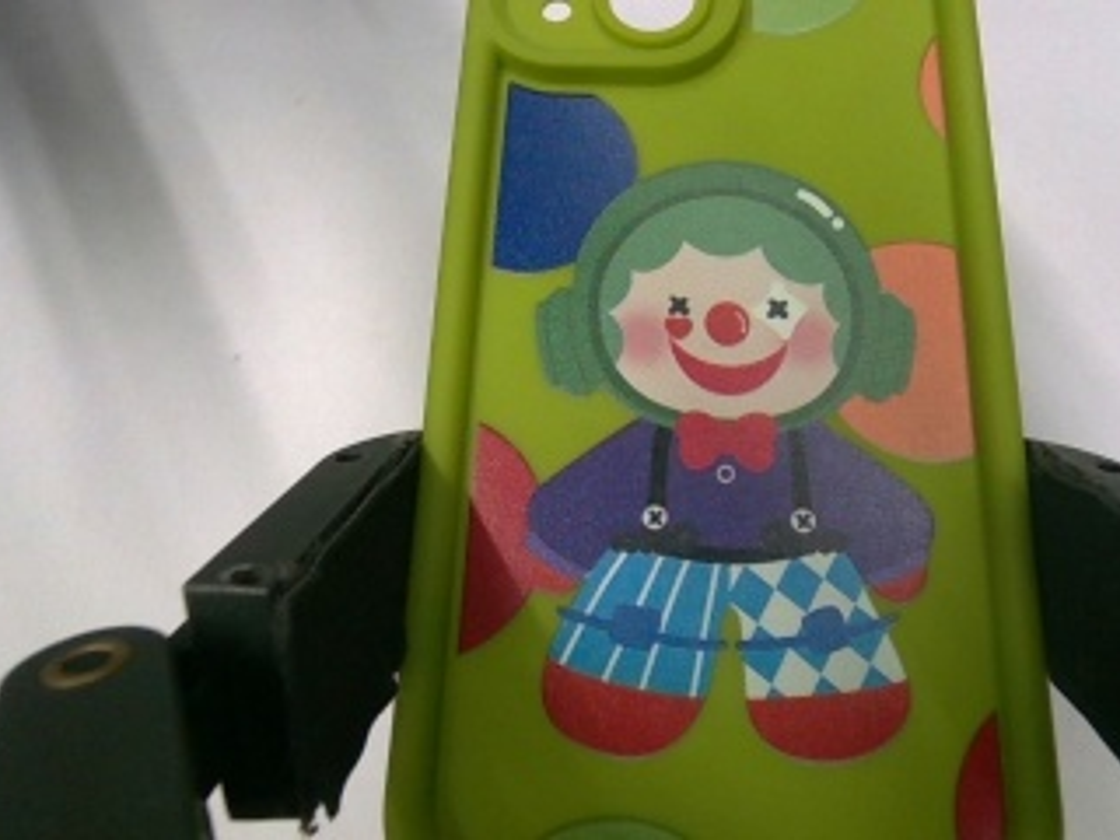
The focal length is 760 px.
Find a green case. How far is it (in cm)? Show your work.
Location: (726, 645)
Edge pixels: (428, 420), (1016, 420)
Size in pixels = 1016 - 428 = 588 px
Physical size ~ 6.4 cm
Distance from the camera = focal length * physical size / size in pixels = 760 * 6.4 / 588 = 8.3 cm
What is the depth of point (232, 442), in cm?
16.4
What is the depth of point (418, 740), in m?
0.074
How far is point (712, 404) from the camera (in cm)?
8.3
